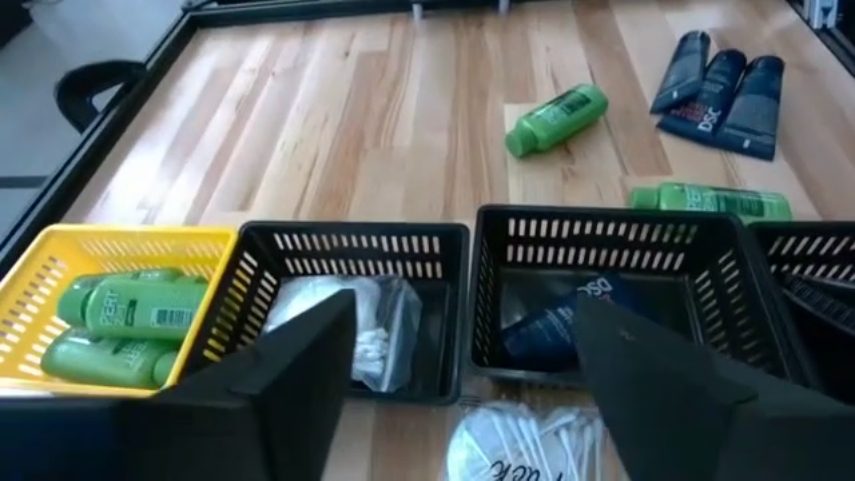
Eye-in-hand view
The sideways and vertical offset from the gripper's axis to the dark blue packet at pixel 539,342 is 0.053 m to the right and 0.085 m down.
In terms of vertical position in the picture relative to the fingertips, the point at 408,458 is further down.
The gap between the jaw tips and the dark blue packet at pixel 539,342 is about 0.157 m.
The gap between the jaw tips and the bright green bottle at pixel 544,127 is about 0.295 m.
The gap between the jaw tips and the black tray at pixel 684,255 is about 0.230 m.
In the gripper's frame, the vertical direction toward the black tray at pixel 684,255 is down.
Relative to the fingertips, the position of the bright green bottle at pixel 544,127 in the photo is higher.
